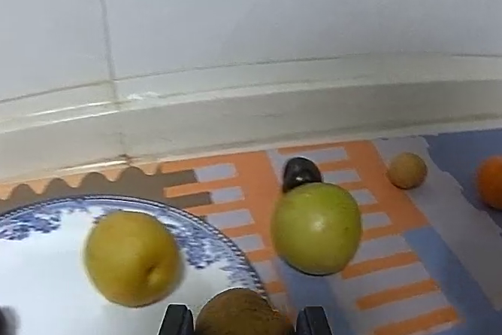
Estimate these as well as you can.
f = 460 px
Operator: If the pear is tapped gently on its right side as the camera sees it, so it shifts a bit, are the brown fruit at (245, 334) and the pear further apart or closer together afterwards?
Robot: further apart
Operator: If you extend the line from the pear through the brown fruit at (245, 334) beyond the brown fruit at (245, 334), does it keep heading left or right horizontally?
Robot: right
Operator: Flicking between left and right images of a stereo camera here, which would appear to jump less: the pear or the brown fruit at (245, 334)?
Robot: the pear
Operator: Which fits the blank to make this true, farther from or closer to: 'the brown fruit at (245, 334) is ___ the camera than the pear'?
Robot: closer to
